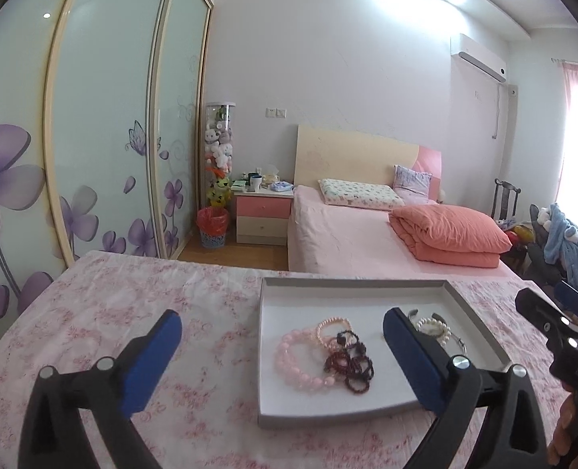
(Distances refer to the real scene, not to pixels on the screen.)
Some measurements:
Prompt: Distance between the spot at pixel (x=367, y=122) and the spot at pixel (x=257, y=209) please
Answer in a sentence.
Response: The direct distance between the spot at pixel (x=367, y=122) and the spot at pixel (x=257, y=209) works out to 129 centimetres.

Prompt: Report the point-to-point distance between the spot at pixel (x=407, y=149) and the spot at pixel (x=146, y=251). Answer in a sentence.
Response: Measured point to point, the spot at pixel (x=407, y=149) and the spot at pixel (x=146, y=251) are 232 centimetres apart.

Prompt: closest to cam between the spot at pixel (x=161, y=401) and the spot at pixel (x=146, y=251)? Answer in a sentence.
Response: Weighing the spot at pixel (x=161, y=401) against the spot at pixel (x=146, y=251) for camera distance, the nearer is the spot at pixel (x=161, y=401).

Prompt: What's the distance to the spot at pixel (x=169, y=245) from the camera position? Answer in a sentence.
Response: Along the camera's viewing axis, the spot at pixel (x=169, y=245) is 163 centimetres out.

Prompt: How far do you reckon the spot at pixel (x=248, y=110) is from the spot at pixel (x=161, y=401)? Answer in a sentence.
Response: The actual distance between the spot at pixel (x=248, y=110) and the spot at pixel (x=161, y=401) is close to 219 centimetres.

Prompt: Does the spot at pixel (x=407, y=149) fall at a range of less than 100 centimetres from the camera? Reply YES or NO.
Response: NO

Prompt: depth of the spot at pixel (x=367, y=122)
Answer in a sentence.
Response: From where the picture was taken, the spot at pixel (x=367, y=122) is about 202 centimetres away.

Prompt: Quick one: depth of the spot at pixel (x=248, y=110)? Answer in a sentence.
Response: The distance between the camera and the spot at pixel (x=248, y=110) comes out to 195 centimetres.

